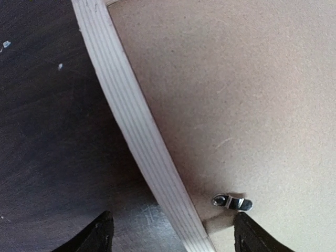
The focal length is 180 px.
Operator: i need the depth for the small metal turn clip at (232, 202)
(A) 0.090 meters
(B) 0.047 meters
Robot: (A)
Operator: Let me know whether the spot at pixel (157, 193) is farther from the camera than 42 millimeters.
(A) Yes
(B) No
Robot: (A)
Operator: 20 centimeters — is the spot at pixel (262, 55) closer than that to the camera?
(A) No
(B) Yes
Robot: (B)
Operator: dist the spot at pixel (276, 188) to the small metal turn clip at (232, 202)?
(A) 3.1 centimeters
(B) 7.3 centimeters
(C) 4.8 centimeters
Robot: (A)
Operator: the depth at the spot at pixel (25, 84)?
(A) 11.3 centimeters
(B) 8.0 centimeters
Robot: (B)
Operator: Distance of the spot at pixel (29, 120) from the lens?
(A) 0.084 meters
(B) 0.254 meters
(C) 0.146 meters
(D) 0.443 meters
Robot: (A)
